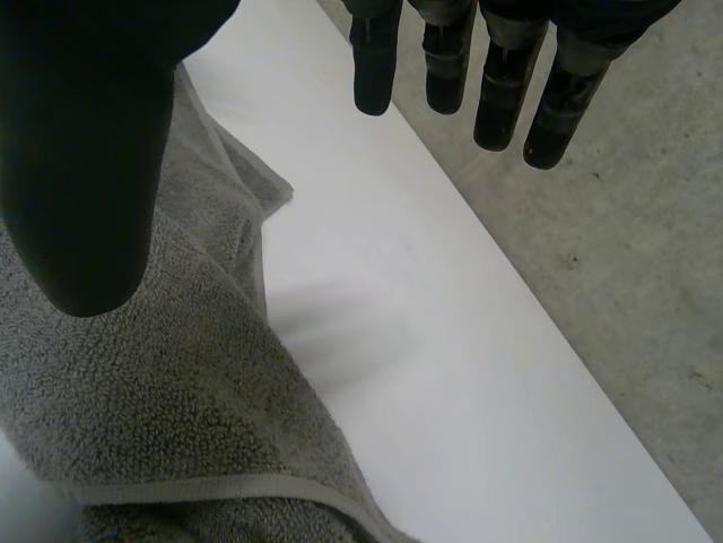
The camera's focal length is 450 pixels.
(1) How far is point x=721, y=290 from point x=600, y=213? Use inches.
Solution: Just about 6.5 inches.
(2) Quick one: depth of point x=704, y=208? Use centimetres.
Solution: I'd say 53.1 centimetres.
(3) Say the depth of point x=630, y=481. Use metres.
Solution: About 0.538 metres from the camera.
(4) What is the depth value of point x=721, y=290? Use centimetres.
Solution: Its depth is about 53.1 centimetres.
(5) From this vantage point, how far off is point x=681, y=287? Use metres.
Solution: Point x=681, y=287 sits about 0.555 metres away.
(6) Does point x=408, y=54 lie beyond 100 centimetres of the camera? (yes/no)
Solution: no
